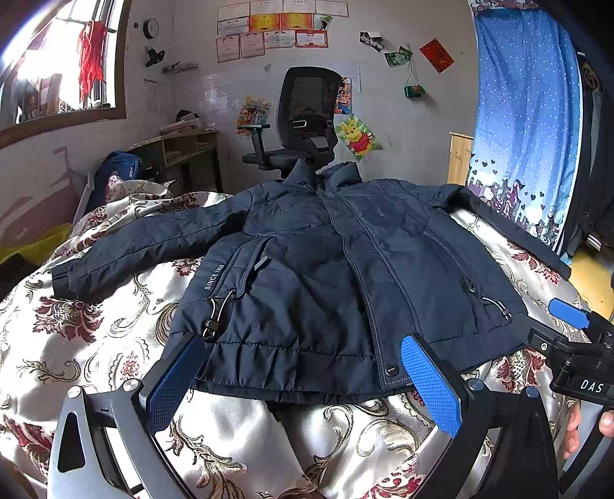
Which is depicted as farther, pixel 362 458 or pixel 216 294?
pixel 216 294

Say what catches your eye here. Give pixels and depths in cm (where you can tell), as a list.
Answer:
- wall [276,57]
- window [58,69]
- Pooh poster [356,138]: 189.3 cm
- navy puffer jacket [325,268]: 29.4 cm
- shiny cream bedspread [96,345]
- black mesh office chair [307,115]

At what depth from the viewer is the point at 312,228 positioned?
0.433m

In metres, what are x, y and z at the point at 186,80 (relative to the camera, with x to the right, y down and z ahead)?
(-1.040, -1.666, 1.413)

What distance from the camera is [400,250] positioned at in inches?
13.79

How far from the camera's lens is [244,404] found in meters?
0.162

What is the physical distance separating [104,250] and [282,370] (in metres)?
0.425

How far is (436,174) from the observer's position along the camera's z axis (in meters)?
2.082

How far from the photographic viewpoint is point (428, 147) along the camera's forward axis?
1.931 m

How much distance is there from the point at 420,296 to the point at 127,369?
0.365m

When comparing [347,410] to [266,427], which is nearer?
[266,427]

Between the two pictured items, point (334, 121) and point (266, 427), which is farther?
point (334, 121)

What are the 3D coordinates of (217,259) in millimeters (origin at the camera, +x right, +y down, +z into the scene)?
(-116, -10, 306)

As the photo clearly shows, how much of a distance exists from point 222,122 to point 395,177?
1714 millimetres

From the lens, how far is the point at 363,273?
12.38 inches

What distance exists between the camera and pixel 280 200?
57.3 centimetres

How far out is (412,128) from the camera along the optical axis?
1827 mm

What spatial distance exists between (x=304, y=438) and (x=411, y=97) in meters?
2.525
